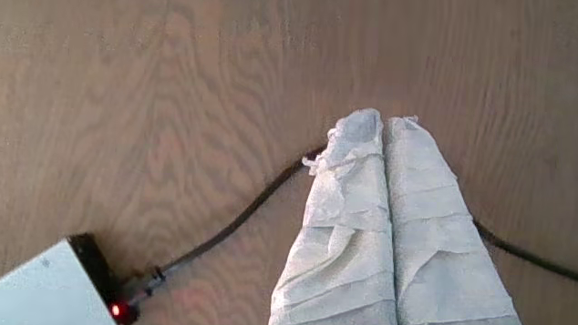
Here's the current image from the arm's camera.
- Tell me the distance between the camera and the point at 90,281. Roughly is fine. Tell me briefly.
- The camera depth at the point at 90,281 is 542mm.
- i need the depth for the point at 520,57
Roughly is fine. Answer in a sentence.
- The point at 520,57 has a depth from the camera of 575mm.
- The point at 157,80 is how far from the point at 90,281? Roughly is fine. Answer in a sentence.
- The estimated distance from the point at 157,80 to the point at 90,281 is 201mm.
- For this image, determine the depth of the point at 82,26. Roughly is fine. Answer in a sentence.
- The z-distance from the camera to the point at 82,26 is 599mm.
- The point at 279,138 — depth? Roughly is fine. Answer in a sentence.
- The distance between the lens and the point at 279,138 is 586mm.
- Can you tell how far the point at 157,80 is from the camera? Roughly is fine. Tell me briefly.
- The point at 157,80 appears at a camera distance of 594mm.
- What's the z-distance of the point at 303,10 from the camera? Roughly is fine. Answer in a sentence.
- As far as I can tell, the point at 303,10 is 589mm from the camera.
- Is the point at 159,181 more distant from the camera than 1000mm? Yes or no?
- No
